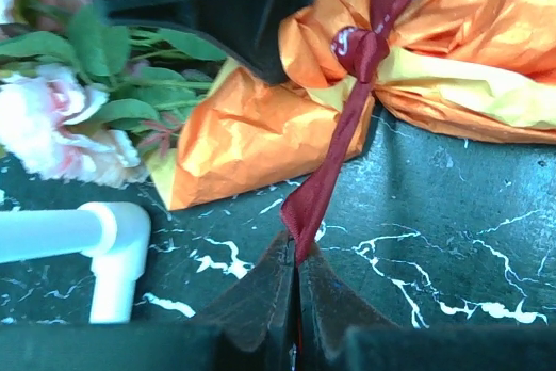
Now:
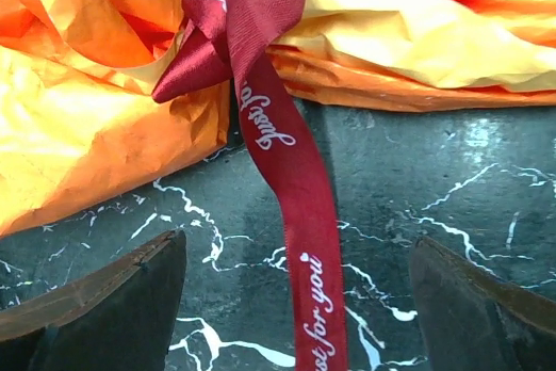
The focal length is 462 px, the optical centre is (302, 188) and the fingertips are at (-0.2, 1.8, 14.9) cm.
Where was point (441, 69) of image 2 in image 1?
[514, 115]
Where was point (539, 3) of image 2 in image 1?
out of view
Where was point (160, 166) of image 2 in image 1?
[316, 157]
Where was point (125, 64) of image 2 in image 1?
[313, 87]
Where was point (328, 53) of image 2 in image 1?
[439, 99]
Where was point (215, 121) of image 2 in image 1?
[357, 135]
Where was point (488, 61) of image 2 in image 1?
[546, 112]
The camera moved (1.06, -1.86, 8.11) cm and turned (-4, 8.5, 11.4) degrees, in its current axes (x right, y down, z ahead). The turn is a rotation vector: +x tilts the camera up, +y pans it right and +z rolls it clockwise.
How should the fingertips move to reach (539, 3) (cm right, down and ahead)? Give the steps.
Same point in image 1: out of view, so can't triangulate
Depth ~ 14.9 cm
Right of the camera = (x - centre x) * depth / focal length = (539 - 302) * 14.9 / 462 = 7.6 cm
Down from the camera = (y - centre y) * depth / focal length = (3 - 188) * 14.9 / 462 = -6.0 cm
Offset = (right, down, depth) - fingertips = (7.6, -6.0, 14.9) - (-0.2, 1.8, 14.9) = (7.8, -7.8, 0.0) cm
Between the fingers? no
